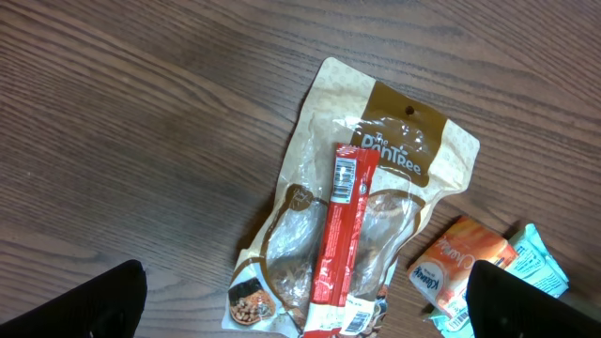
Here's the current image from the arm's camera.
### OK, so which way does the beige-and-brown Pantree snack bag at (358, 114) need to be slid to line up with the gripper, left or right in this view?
Left.

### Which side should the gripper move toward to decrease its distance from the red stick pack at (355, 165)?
Right.

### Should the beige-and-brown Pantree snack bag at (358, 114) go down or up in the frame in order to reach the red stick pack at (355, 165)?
Down.

